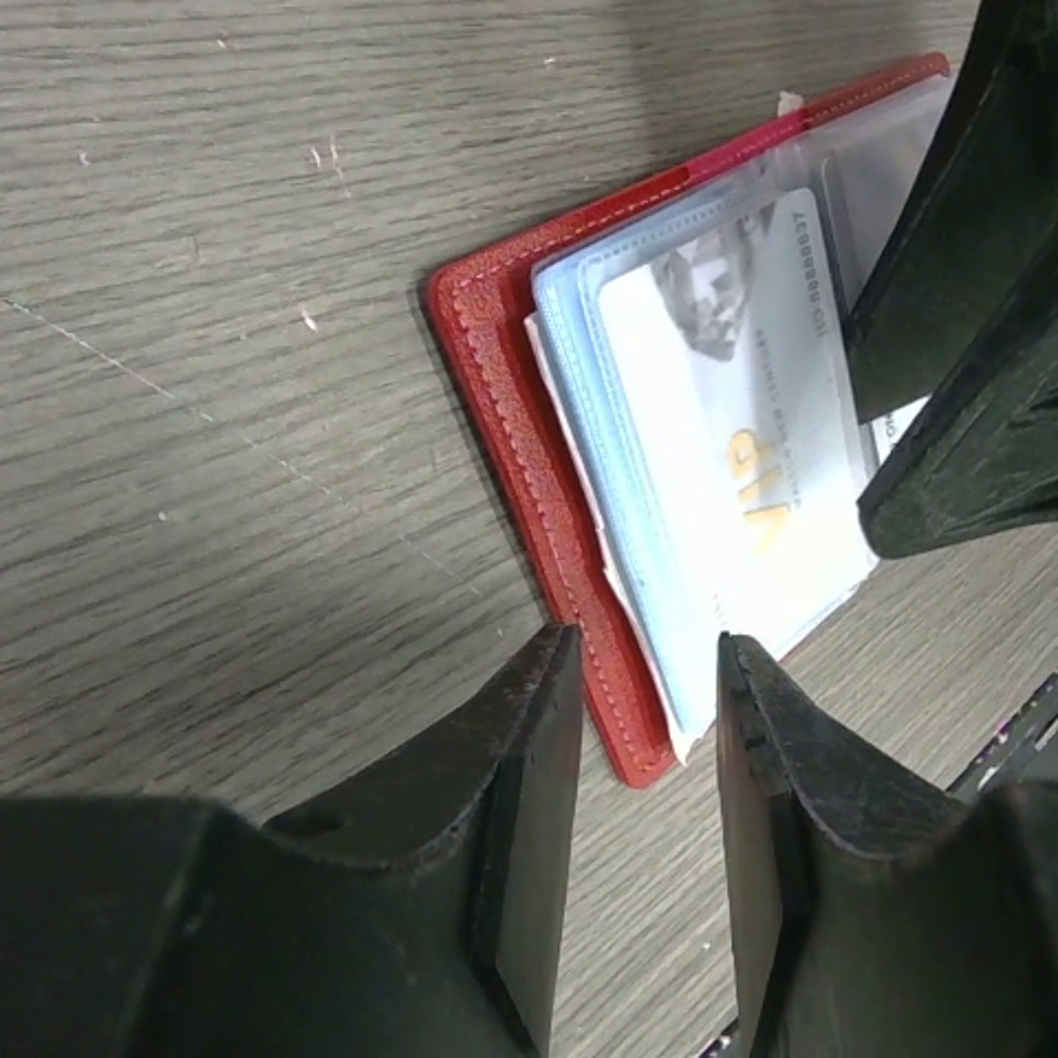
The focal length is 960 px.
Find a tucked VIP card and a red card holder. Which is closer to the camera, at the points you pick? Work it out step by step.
Tucked VIP card: pixel (721, 331), depth ≈ 17.5 cm
Red card holder: pixel (483, 307), depth ≈ 14.7 cm
Depths: 14.7 < 17.5
Answer: red card holder
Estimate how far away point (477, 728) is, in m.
0.099
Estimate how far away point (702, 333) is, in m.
0.172
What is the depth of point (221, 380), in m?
0.125
